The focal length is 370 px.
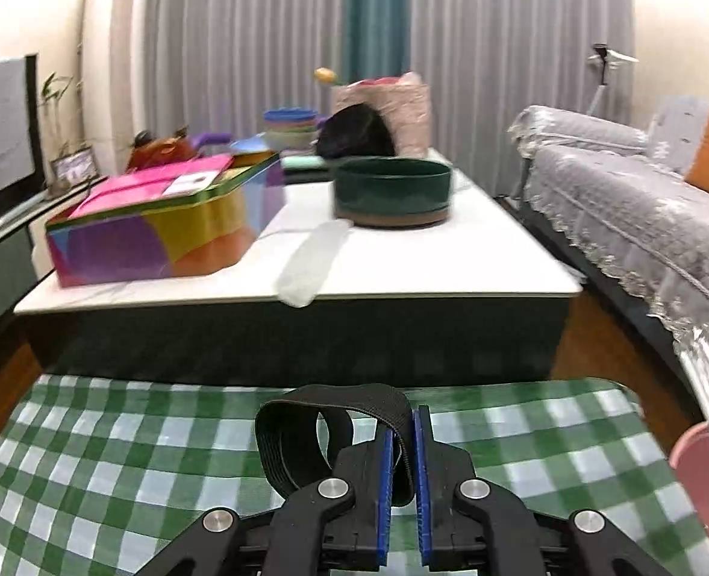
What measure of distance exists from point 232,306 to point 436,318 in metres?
0.161

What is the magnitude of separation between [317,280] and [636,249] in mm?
905

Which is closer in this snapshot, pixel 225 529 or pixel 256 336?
pixel 225 529

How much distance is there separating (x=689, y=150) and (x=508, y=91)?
1.070 metres

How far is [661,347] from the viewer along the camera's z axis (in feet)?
2.176

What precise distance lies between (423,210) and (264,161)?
0.191 metres

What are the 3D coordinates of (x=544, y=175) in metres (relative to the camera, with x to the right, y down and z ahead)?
(0.758, -0.483, 1.331)

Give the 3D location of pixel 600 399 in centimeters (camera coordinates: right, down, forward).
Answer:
(23.1, 10.2, 28.3)

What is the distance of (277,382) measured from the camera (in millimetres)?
322

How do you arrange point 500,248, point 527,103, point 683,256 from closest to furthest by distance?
point 500,248
point 683,256
point 527,103

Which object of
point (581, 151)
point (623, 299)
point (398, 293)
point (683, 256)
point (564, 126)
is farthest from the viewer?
point (564, 126)

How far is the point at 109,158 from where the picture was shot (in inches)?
58.57

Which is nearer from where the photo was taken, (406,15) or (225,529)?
(225,529)

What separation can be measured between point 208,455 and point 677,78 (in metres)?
2.348

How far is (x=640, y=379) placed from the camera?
689 mm

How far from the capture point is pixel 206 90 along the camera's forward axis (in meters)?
1.830

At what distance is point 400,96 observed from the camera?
0.718 meters

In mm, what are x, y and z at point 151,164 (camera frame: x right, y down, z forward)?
(-265, -163, 410)

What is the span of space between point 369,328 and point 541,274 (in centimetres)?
15.8

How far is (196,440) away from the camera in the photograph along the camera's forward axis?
0.279 m

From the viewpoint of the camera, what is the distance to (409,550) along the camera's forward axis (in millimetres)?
189

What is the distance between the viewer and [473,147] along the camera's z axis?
1976mm
